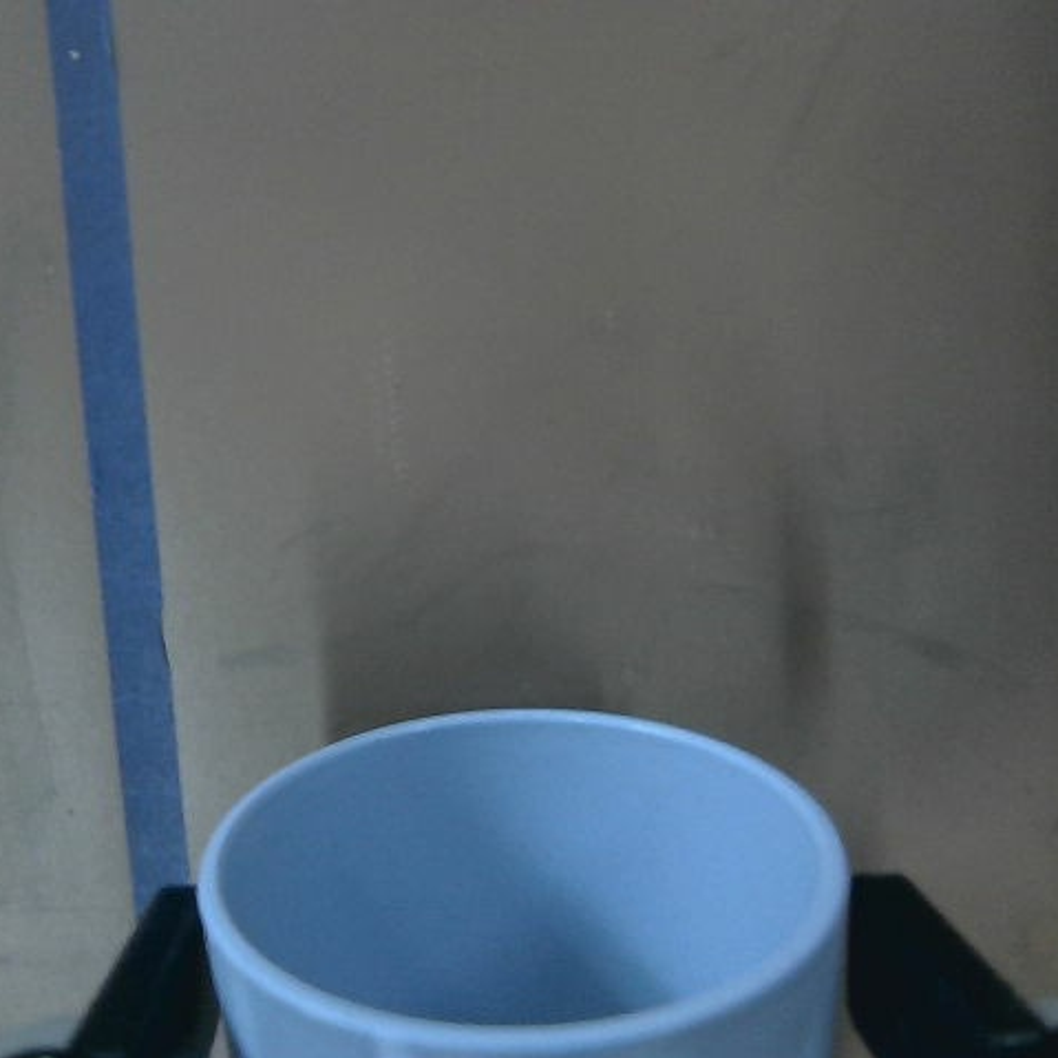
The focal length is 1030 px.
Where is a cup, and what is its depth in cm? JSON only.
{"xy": [480, 884], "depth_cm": 16.3}
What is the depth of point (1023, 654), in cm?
16.8
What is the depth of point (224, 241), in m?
0.162
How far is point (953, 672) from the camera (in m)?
0.168
